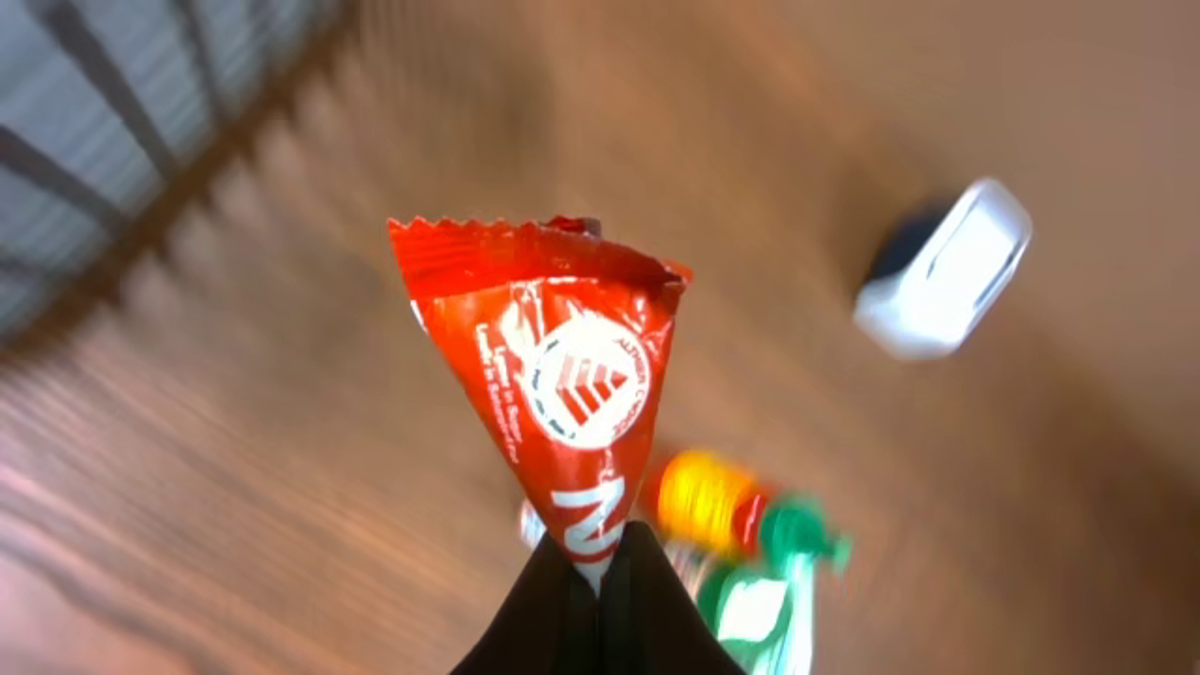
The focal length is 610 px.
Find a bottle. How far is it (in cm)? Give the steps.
Location: (719, 509)
Endpoints: (733, 558), (759, 482)
Apparent size = √((759 − 733)² + (558 − 482)²) = 80 px
Actual size ≈ 4.8 cm
Distance from the camera = focal length × actual size / apparent size = 610 × 4.8 / 80 = 36.6 cm
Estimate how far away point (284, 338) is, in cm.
37.1
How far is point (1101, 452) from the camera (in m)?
0.722
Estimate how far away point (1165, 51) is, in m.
0.396
